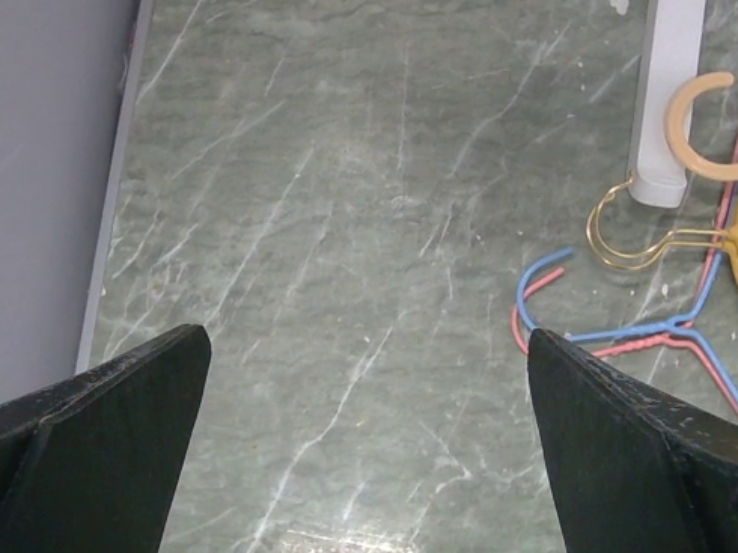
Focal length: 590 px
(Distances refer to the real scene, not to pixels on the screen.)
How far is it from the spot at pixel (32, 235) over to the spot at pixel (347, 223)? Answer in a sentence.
I'd say 20.2 cm.
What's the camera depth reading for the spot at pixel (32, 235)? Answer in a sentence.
The depth is 38.3 cm.
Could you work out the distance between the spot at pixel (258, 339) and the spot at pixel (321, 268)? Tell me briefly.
Approximately 6.2 cm.
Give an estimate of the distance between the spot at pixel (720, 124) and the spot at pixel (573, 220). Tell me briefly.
Approximately 11.3 cm.
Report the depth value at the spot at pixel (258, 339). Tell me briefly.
Around 39.1 cm.
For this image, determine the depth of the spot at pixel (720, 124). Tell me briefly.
36.6 cm or so.
